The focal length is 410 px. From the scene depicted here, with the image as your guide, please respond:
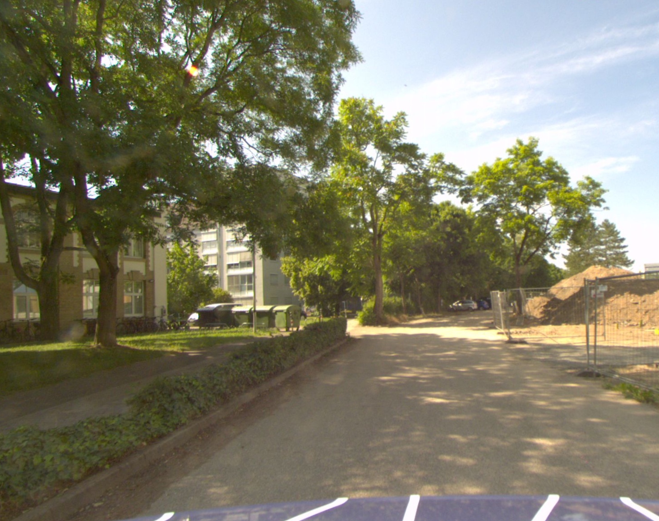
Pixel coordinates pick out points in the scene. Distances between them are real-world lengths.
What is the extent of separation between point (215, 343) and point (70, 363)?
5041mm

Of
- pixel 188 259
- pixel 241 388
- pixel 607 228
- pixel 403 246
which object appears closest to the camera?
pixel 241 388

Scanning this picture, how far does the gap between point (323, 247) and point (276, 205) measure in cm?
250

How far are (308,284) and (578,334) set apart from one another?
28.1 meters

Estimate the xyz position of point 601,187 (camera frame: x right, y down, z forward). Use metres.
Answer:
(16.41, -4.49, 22.30)

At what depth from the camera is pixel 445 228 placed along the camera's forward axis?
3561cm

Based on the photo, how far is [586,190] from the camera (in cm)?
2221

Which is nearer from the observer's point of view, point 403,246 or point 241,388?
point 241,388

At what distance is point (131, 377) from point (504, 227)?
20.9m

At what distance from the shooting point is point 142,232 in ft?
24.2

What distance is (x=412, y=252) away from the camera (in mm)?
27233

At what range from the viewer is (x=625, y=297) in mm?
18949

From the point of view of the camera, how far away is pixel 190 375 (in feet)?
32.4

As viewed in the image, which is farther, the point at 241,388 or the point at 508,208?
the point at 508,208

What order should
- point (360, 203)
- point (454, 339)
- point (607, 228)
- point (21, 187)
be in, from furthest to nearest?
point (607, 228) > point (360, 203) > point (454, 339) > point (21, 187)

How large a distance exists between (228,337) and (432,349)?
31.4ft

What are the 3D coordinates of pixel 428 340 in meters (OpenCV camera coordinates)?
(4.33, 3.41, 16.97)

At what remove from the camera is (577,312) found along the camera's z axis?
20.8 m

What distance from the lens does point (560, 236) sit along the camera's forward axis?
20804 mm

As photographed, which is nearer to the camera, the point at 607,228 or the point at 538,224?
the point at 538,224

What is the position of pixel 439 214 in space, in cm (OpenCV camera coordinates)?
(1065, -440, 3780)

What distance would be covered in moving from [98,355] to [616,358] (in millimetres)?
14886

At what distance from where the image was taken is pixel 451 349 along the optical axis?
13658 mm
